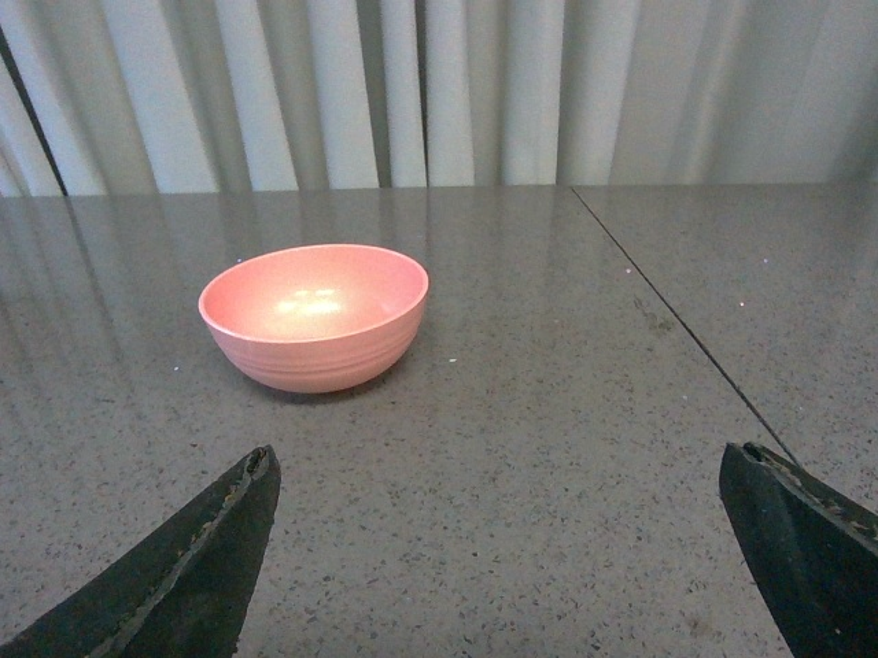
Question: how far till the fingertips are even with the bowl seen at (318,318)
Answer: That'd be 10.6 in.

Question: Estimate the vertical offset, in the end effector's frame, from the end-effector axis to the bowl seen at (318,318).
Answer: You'd move 4.6 in down.

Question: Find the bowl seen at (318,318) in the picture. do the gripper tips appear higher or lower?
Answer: In the picture, the gripper tips appear lower than the bowl seen at (318,318).

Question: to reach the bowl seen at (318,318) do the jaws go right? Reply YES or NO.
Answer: NO.

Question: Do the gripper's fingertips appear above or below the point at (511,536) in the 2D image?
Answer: In the 2D image, the gripper's fingertips are above the point at (511,536).

